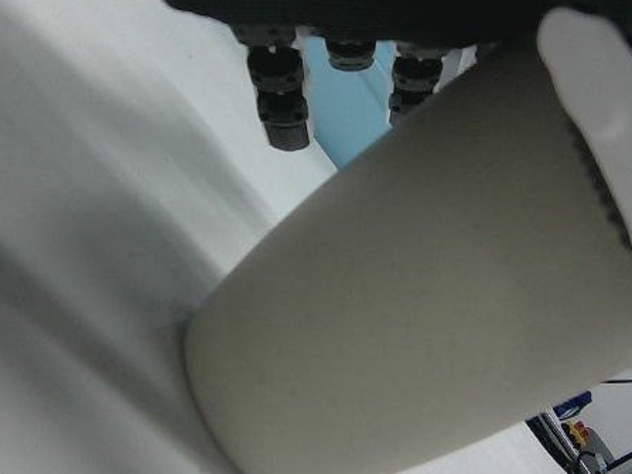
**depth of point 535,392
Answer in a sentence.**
The camera is separated from point 535,392 by 11.3 centimeters.

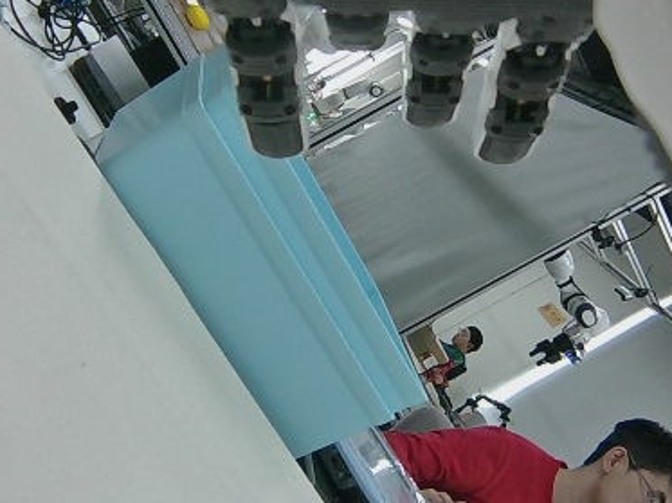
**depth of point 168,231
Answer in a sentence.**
The camera is separated from point 168,231 by 62.6 centimeters.

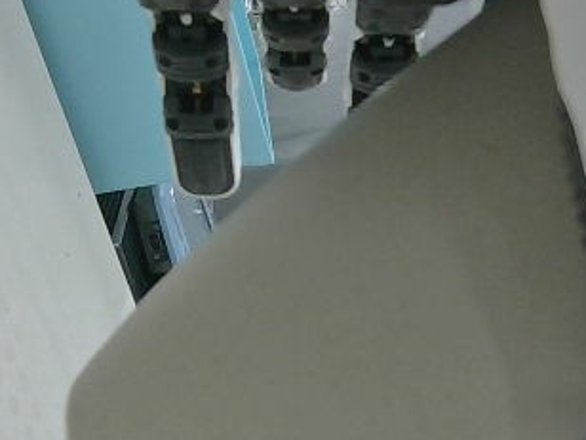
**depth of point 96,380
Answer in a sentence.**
The camera is separated from point 96,380 by 13.4 centimeters.

